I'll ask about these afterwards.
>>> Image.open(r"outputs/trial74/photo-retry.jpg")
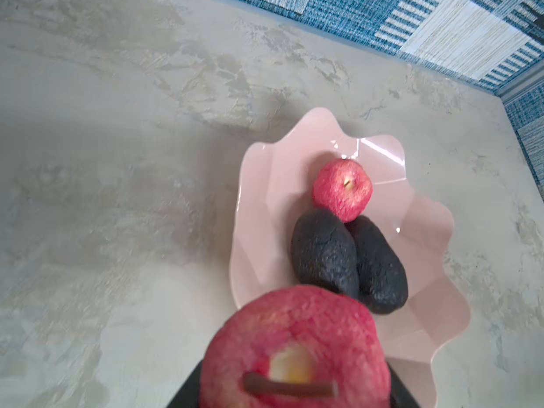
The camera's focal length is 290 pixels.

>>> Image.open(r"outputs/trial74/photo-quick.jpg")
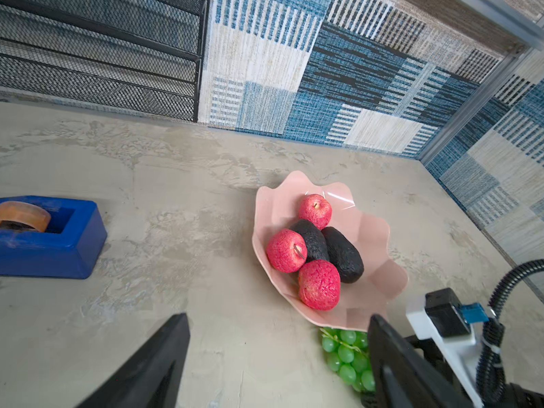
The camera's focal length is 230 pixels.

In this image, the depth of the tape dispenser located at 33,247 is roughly 22 centimeters.
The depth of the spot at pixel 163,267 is 31 centimeters.
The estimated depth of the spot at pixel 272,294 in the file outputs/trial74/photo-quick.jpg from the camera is 33 centimeters.
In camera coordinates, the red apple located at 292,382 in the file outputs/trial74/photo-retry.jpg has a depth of 7 centimeters.
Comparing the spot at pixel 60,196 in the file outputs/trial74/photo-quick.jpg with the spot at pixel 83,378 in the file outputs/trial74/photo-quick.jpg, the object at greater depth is the spot at pixel 60,196 in the file outputs/trial74/photo-quick.jpg.
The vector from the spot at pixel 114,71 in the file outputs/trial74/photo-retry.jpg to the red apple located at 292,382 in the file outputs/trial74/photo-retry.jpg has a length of 30 centimeters.
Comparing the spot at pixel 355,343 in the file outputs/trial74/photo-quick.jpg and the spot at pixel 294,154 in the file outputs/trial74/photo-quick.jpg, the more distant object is the spot at pixel 294,154 in the file outputs/trial74/photo-quick.jpg.
